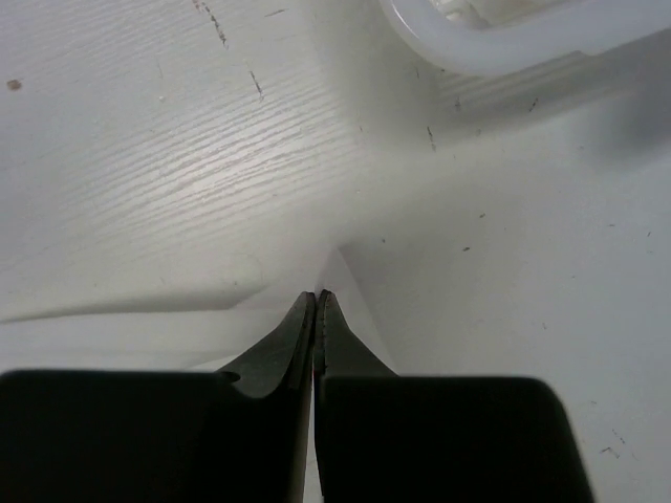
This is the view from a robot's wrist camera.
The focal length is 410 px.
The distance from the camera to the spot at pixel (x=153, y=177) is 0.227 m.
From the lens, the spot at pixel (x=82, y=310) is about 0.233 m away.
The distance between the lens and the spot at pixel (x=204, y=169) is 0.229 m.
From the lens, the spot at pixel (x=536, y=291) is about 0.256 m away.
